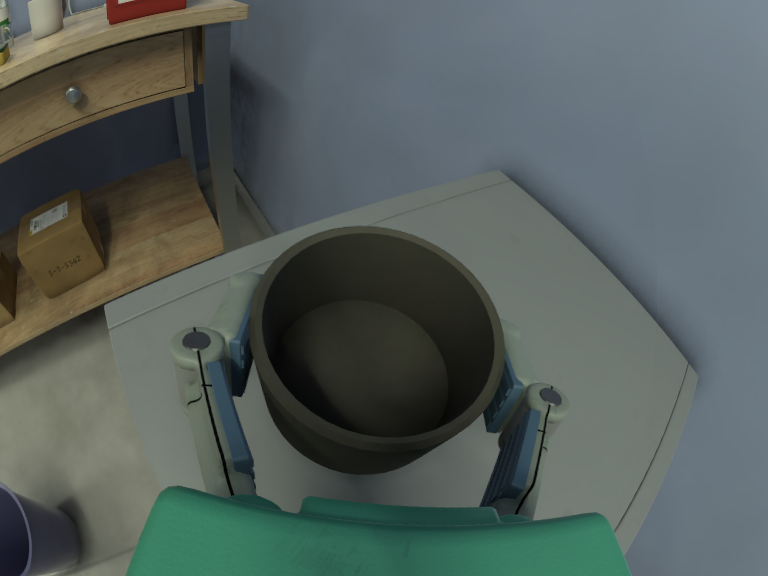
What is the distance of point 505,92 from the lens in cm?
34.7

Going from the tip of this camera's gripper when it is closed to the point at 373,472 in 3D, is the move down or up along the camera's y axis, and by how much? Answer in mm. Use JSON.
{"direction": "down", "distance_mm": 51}

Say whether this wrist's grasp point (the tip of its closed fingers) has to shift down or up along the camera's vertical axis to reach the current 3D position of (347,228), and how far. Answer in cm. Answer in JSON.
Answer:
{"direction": "up", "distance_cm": 3.9}

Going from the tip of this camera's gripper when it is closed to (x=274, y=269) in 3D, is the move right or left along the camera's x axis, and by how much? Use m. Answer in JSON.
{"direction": "left", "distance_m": 0.033}

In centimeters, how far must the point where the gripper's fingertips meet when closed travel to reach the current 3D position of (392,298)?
3.8

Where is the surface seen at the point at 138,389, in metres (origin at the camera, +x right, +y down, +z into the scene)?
(-0.139, 0.058, 0.158)

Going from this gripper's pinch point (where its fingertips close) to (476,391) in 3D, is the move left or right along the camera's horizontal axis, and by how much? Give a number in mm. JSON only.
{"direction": "right", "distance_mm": 33}

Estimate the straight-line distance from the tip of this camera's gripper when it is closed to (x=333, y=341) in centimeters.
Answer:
3.1

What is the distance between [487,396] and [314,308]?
0.09 metres

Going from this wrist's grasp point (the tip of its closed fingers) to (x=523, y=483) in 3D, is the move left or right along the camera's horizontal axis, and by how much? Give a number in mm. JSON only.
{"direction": "right", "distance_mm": 33}

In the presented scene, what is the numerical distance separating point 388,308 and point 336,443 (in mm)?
90

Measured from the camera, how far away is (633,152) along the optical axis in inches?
10.28

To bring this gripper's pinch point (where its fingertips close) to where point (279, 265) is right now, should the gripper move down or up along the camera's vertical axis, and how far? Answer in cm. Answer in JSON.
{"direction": "up", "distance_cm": 2.4}

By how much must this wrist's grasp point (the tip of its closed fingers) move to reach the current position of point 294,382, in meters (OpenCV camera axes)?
(-0.033, 0.022, 0.008)

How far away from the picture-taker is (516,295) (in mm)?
264

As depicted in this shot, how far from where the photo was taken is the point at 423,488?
163 mm

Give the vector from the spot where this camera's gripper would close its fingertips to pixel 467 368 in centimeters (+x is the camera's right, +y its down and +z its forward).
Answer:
(3.5, 1.5, 0.4)

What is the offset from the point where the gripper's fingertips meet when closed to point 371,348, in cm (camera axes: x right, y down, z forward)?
(-0.3, 1.0, 2.5)

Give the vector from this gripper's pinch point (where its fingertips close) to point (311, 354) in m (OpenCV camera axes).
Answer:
(-0.028, 0.012, 0.017)

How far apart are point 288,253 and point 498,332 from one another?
3.01 inches
